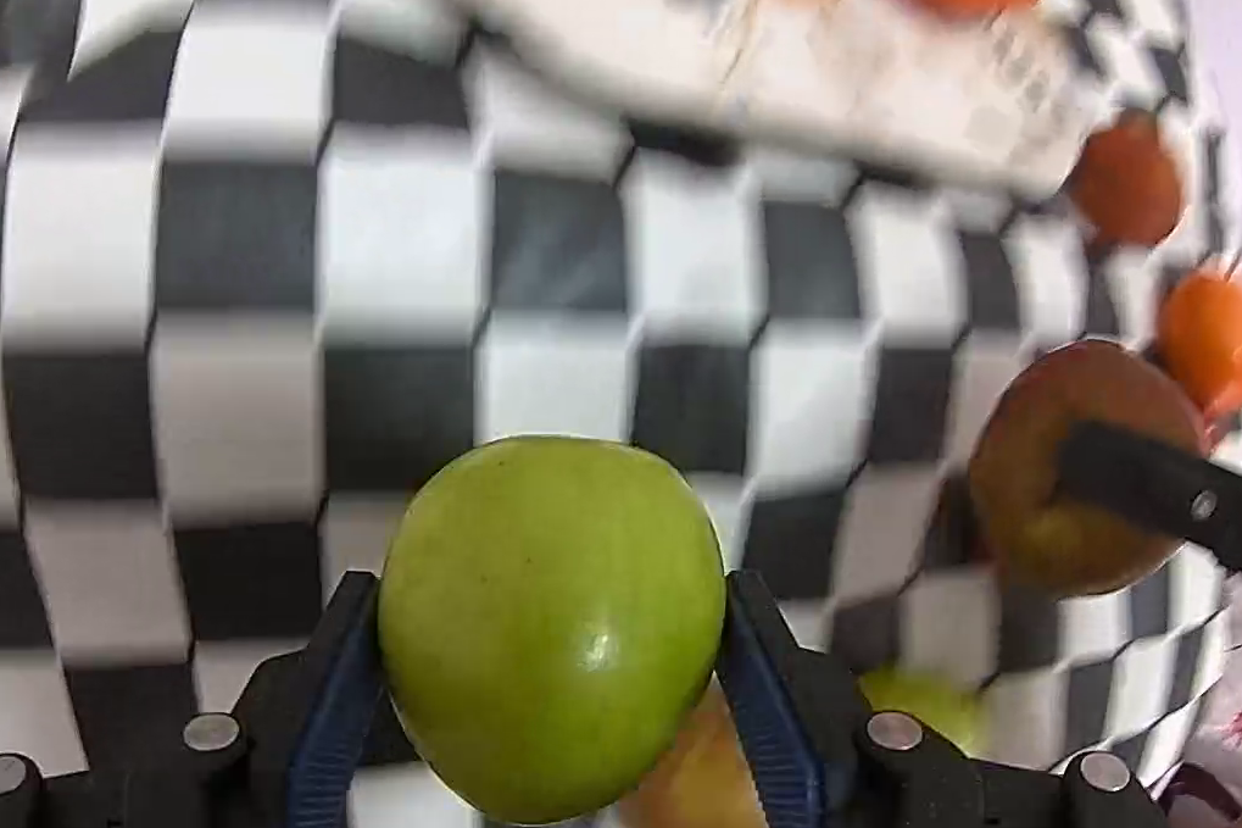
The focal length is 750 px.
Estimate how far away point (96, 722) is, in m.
0.179
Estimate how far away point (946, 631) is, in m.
0.248
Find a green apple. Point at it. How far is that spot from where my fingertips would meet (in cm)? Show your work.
Where the fingertips would meet: pixel (542, 586), depth ~ 13.1 cm
Green apple: pixel (551, 593), depth ~ 9.3 cm
Forward = object depth - fingertip depth = 9.3 - 13.1 = -3.8 cm
Right of the fingertips ~ 0.1 cm
Down from the fingertips ~ -0.9 cm
Straight-line distance = sqrt(forward**2 + right**2 + down**2) = sqrt((-3.8)**2 + 0.1**2 + (-0.9)**2) = 3.9 cm
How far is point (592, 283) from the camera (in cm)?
21.8
